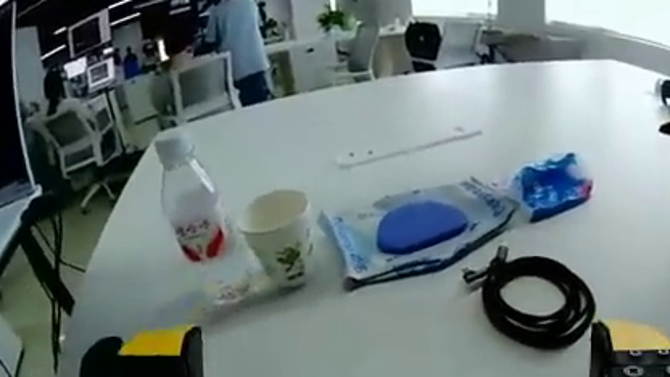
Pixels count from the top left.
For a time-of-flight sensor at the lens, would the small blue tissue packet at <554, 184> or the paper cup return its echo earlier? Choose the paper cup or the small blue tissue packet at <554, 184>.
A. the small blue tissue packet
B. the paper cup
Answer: B. the paper cup
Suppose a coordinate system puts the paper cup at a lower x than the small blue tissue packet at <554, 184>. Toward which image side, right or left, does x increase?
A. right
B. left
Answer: A. right
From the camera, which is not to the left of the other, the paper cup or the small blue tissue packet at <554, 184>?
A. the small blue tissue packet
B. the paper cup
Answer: A. the small blue tissue packet
